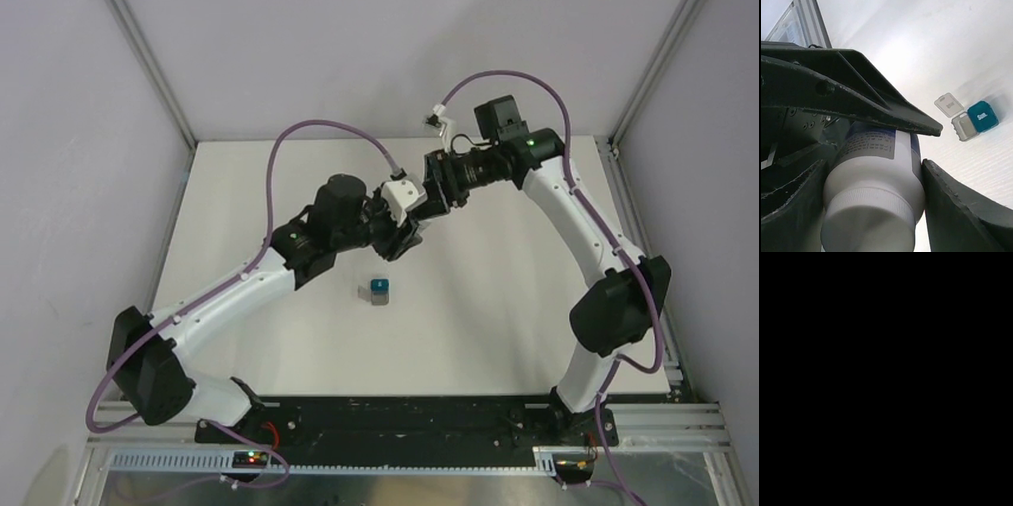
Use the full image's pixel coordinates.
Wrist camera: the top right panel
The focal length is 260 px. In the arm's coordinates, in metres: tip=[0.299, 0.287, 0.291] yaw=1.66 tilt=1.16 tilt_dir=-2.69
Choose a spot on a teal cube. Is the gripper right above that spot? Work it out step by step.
Teal cube: at (983, 116)
Going straight down, the gripper lands at: (875, 164)
Gap right in the picture ≈ -0.017 m (measured in the arm's xy plane; from this camera angle, the point appears right of the landing spot)
Gap up in the picture ≈ 0.071 m
Picture right, in the arm's axes = (cos(yaw), sin(yaw)) = (cos(1.66), sin(1.66)) = (-0.089, 0.996)
Picture up, in the arm's axes = (-sin(yaw), cos(yaw)) = (-0.996, -0.089)
Move = gap right × picture right + gap up × picture up = -0.017 × (-0.089, 0.996) + 0.071 × (-0.996, -0.089) = (-0.069, -0.023) m
Goal = tip + move = (0.299, 0.287) + (-0.069, -0.023) = (0.230, 0.264) m
Length of the move = √((-0.069)² + (-0.023)²) = 0.073 m
Lined up (within 0.02 m)? 0.073 ≥ 0.02, so no
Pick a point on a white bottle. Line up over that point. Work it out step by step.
White bottle: at (871, 201)
Going straight down, the gripper lands at: (875, 164)
Gap right in the picture ≈ 0.030 m
Gap up in the picture ≈ -0.016 m
Picture right, in the arm's axes = (cos(yaw), sin(yaw)) = (cos(1.66), sin(1.66)) = (-0.089, 0.996)
Picture up, in the arm's axes = (-sin(yaw), cos(yaw)) = (-0.996, -0.089)
Move = gap right × picture right + gap up × picture up = 0.030 × (-0.089, 0.996) + (-0.016) × (-0.996, -0.089) = (0.013, 0.031) m
Goal = tip + move = (0.299, 0.287) + (0.013, 0.031) = (0.312, 0.318) m
Length of the move = √(0.013² + 0.031²) = 0.034 m
Lined up to begin with (within 0.02 m)? 0.034 ≥ 0.02, so no
